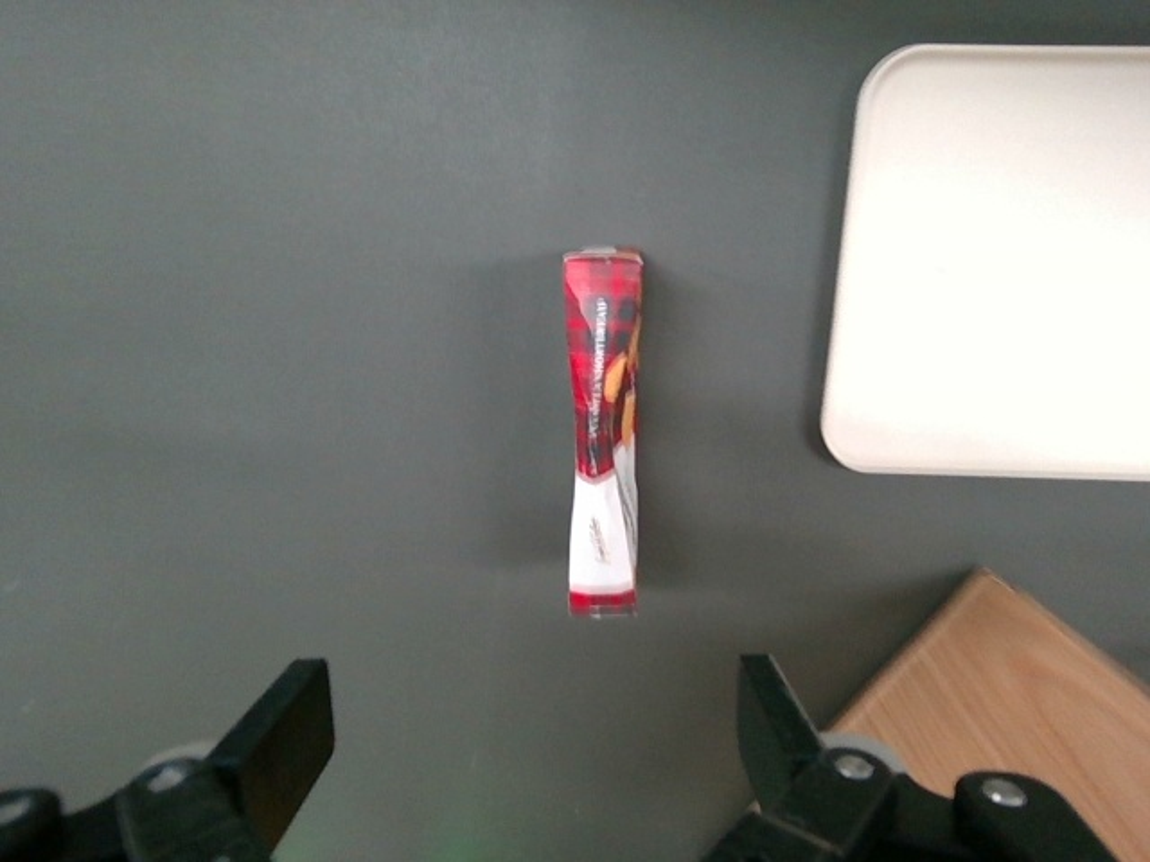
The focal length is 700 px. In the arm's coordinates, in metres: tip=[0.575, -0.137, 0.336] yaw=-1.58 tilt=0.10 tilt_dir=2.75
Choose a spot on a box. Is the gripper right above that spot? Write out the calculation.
Box: pixel (604, 431)
Spot straight below the gripper: (571, 427)
Gap right in the image ~ 0.019 m
Gap up in the image ~ -0.002 m
Image right, in the arm's axes = (cos(yaw), sin(yaw)) = (cos(-1.58), sin(-1.58)) = (-0.009, -1.000)
Image up, in the arm's axes = (-sin(yaw), cos(yaw)) = (1.000, -0.009)
Move = gap right * image right + gap up * image up = 0.019 * (-0.009, -1.000) + (-0.002) * (1.000, -0.009) = (-0.002, -0.019) m
Target = tip + move = (0.575, -0.137) + (-0.002, -0.019) = (0.573, -0.156) m
Distance to move = sqrt((-0.002)**2 + (-0.019)**2) = 0.019 m
Lined up (within 0.02 m)? 0.019 < 0.02, so yes
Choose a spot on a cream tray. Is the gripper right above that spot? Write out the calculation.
Cream tray: pixel (998, 254)
Spot straight below the gripper: (571, 427)
Gap right in the image ~ 0.275 m
Gap up in the image ~ 0.091 m
Image right, in the arm's axes = (cos(yaw), sin(yaw)) = (cos(-1.58), sin(-1.58)) = (-0.009, -1.000)
Image up, in the arm's axes = (-sin(yaw), cos(yaw)) = (1.000, -0.009)
Move = gap right * image right + gap up * image up = 0.275 * (-0.009, -1.000) + 0.091 * (1.000, -0.009) = (0.089, -0.276) m
Target = tip + move = (0.575, -0.137) + (0.089, -0.276) = (0.664, -0.413) m
Distance to move = sqrt(0.089**2 + (-0.276)**2) = 0.290 m
Lined up (within 0.02 m)? 0.290 >= 0.02, so no
